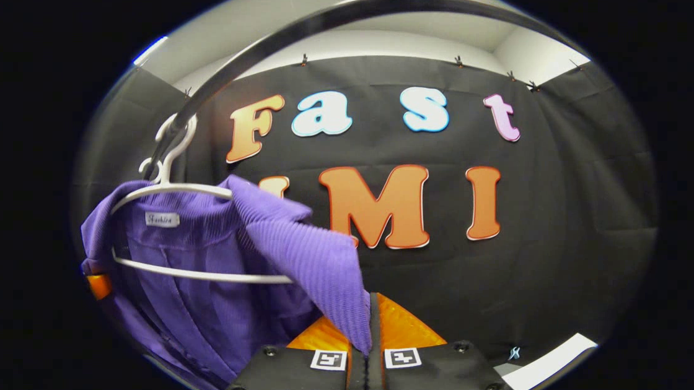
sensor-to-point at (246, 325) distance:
136 millimeters
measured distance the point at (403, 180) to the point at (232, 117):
857 millimeters
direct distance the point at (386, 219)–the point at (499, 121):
683 millimeters
